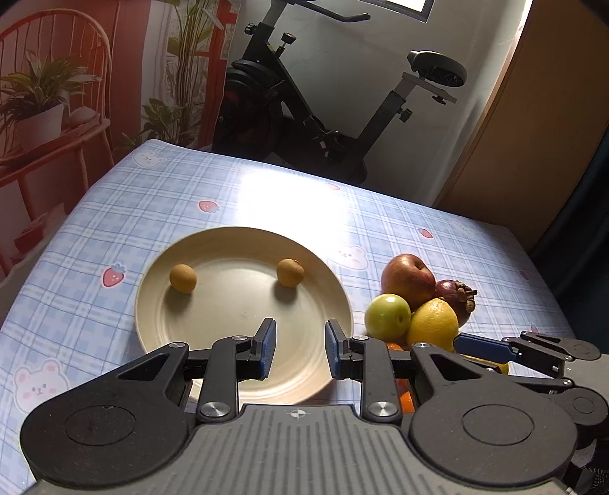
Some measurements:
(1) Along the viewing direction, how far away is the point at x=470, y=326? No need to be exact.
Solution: ~32 centimetres
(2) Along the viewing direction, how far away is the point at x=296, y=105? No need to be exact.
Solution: ~97 centimetres
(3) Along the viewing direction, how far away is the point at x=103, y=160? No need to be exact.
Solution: ~64 centimetres
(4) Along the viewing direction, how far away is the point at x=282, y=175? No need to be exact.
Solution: ~46 centimetres
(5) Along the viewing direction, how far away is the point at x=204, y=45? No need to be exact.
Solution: ~71 centimetres
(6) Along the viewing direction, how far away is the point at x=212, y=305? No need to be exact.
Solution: ~25 centimetres
